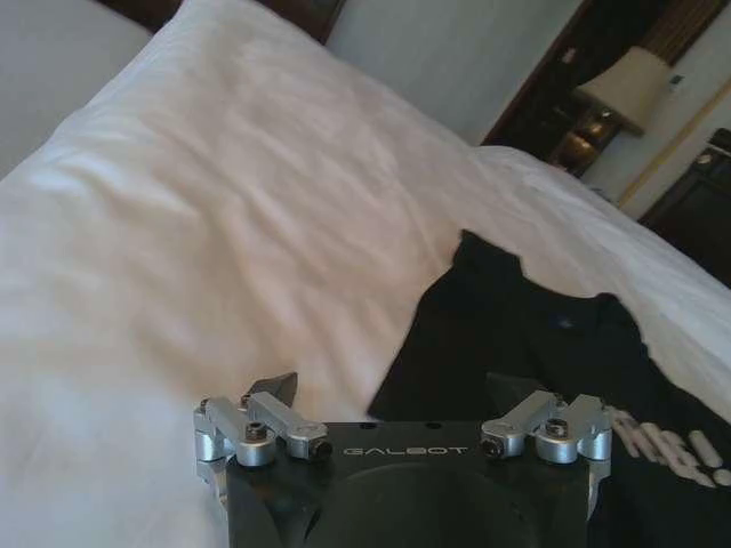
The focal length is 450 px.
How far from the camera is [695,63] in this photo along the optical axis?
2.281 meters

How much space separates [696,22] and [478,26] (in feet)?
4.413

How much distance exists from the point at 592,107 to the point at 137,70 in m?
2.541

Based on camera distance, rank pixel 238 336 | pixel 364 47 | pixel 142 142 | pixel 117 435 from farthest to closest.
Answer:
1. pixel 364 47
2. pixel 142 142
3. pixel 238 336
4. pixel 117 435

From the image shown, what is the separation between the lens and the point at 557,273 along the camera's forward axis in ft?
2.270

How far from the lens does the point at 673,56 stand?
7.836 feet

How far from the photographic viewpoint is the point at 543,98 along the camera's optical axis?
340.2 cm

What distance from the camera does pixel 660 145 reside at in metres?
2.296

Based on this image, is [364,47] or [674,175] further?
[364,47]

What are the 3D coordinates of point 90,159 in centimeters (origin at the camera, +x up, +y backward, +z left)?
(8.1, -29.9, 18.5)

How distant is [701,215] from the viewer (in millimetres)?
1979

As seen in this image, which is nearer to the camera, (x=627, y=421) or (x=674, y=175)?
(x=627, y=421)

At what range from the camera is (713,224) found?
6.317 ft

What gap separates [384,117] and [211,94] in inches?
17.87

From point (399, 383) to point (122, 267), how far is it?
15.7 centimetres

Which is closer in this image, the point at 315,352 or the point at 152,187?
the point at 315,352

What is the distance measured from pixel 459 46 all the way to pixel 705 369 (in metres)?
3.093

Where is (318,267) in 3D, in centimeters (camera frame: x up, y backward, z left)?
(0.9, -31.8, 3.5)

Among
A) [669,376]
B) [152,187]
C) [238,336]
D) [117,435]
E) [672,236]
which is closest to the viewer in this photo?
[117,435]

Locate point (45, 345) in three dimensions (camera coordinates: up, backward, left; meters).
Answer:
(-0.024, -0.169, 0.122)

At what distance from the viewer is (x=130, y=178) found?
28.9cm

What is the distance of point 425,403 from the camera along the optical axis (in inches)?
10.07

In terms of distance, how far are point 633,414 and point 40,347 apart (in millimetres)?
452
